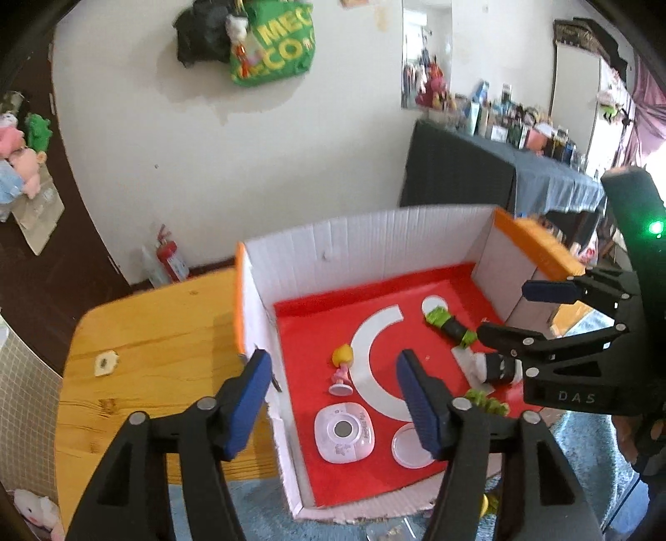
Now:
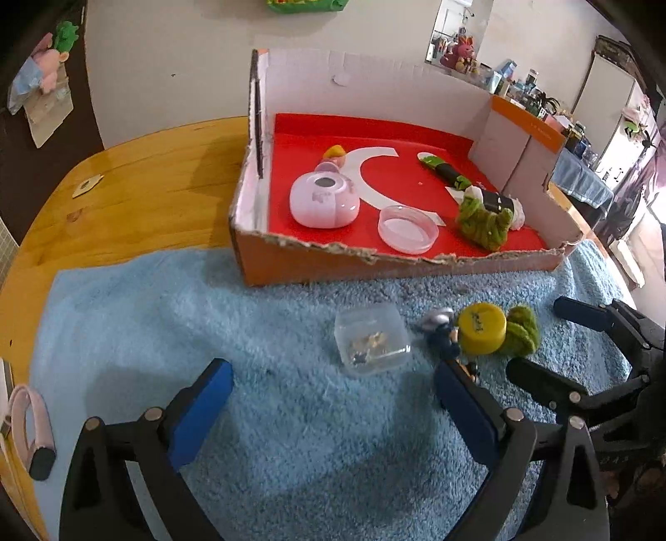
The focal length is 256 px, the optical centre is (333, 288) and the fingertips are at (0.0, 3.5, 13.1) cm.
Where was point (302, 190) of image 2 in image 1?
[326, 441]
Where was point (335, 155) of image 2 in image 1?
[343, 361]
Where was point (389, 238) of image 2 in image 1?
[402, 458]
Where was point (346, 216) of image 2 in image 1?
[365, 450]
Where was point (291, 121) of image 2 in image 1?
[290, 307]
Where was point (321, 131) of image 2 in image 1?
[322, 307]
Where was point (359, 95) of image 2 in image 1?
[353, 263]
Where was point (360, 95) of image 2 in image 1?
[355, 262]
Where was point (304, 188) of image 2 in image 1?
[327, 439]
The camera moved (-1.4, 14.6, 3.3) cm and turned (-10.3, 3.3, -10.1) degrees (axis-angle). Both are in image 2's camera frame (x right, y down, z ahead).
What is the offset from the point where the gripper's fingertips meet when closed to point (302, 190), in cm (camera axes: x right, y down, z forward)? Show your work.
In image 1: (326, 441)
Lens distortion: too large to triangulate
Depth by eye ≈ 15.8 cm
Right of the camera ≈ -2.0 cm
Down from the camera ≈ -6.4 cm
From the fingertips = (right, down, depth) - fingertips = (-2.0, -6.4, 15.8) - (0.0, 3.5, 13.1) = (-2.0, -9.9, 2.7) cm
If I closed now, would that point be between the fingertips? no
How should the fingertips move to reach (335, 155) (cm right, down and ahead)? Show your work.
In image 1: (343, 361)
Lens distortion: too large to triangulate
Depth by eye ≈ 21.0 cm
Right of the camera ≈ 0.1 cm
Down from the camera ≈ -12.1 cm
From the fingertips = (right, down, depth) - fingertips = (0.1, -12.1, 21.0) - (0.0, 3.5, 13.1) = (0.1, -15.6, 7.9) cm
If I closed now, would that point be between the fingertips? no
